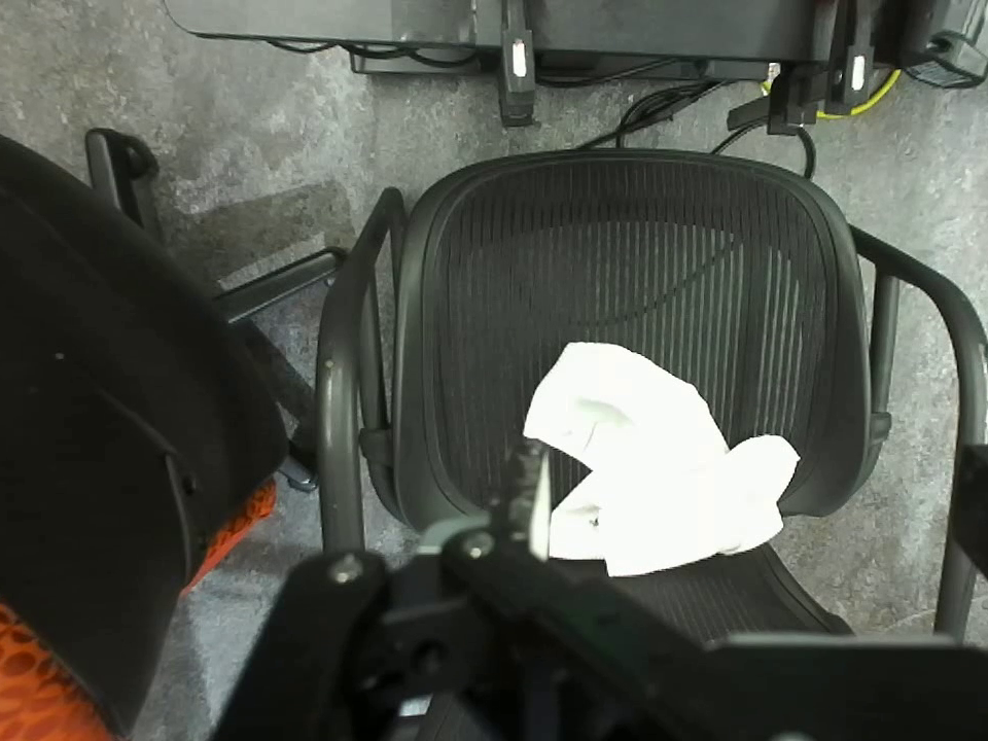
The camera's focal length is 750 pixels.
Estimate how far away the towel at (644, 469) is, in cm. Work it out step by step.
True size ≈ 30.2 cm
Edge pixels: (524, 433), (778, 510)
Size in the image = √((778 − 524)² + (510 − 433)²) = 265 px
Depth = focal length × true size / size in the image = 750 × 30.2 / 265 = 85.5 cm
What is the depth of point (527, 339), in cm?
81.1
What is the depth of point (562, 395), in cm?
76.5
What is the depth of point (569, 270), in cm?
80.9
